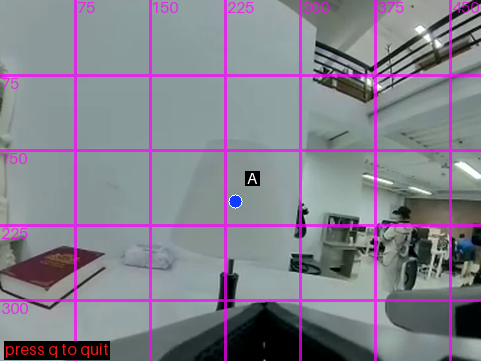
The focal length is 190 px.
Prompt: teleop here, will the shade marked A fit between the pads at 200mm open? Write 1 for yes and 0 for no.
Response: 1

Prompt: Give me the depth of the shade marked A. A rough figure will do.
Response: About 275mm from the camera.

